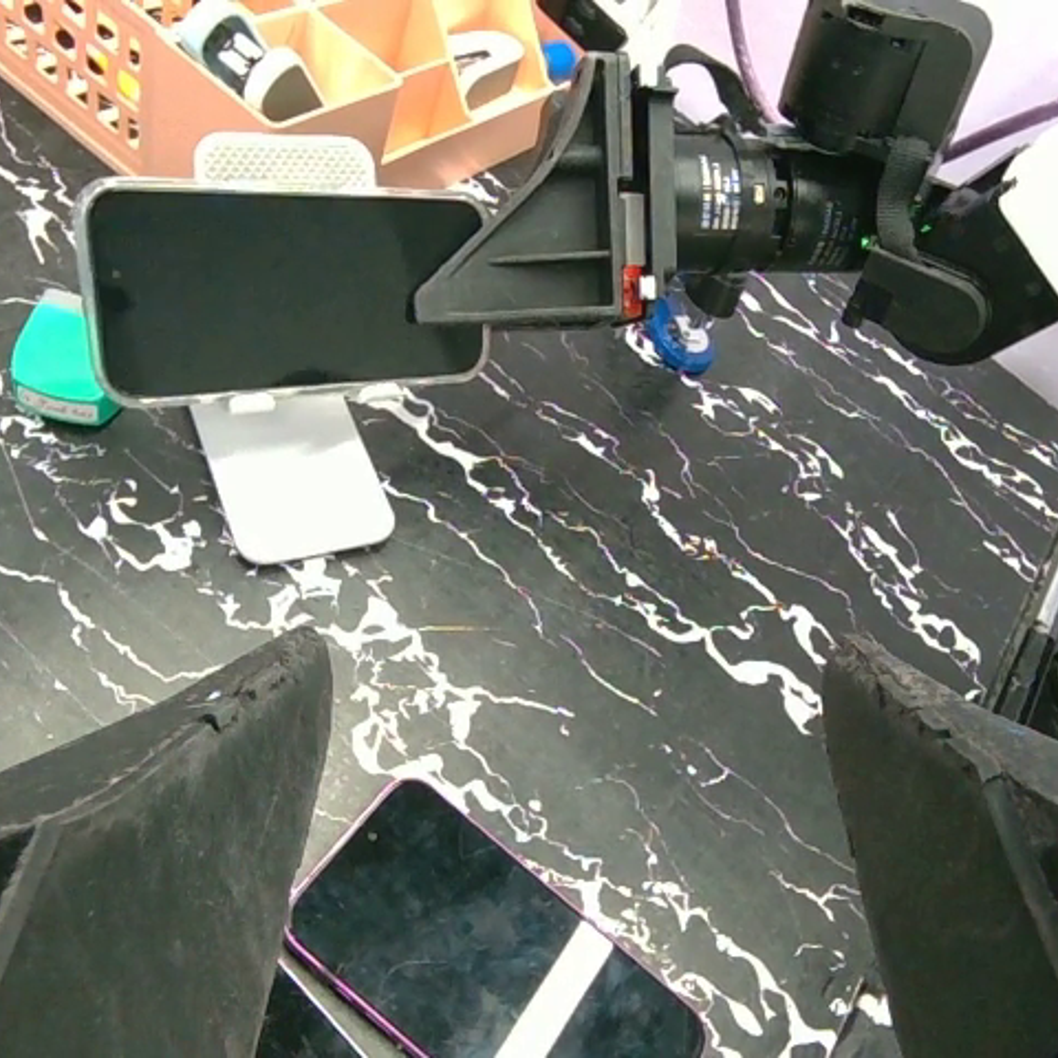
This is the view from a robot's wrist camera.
Suppose another picture is butted against this photo's left edge. Is the phone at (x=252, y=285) nearer that shared border than the opposite edge? Answer in JSON.
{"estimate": "yes"}
Which way should the phone be pushed to move it toward the nearest side edge of the photo, right or left? Answer in JSON.
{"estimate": "left"}
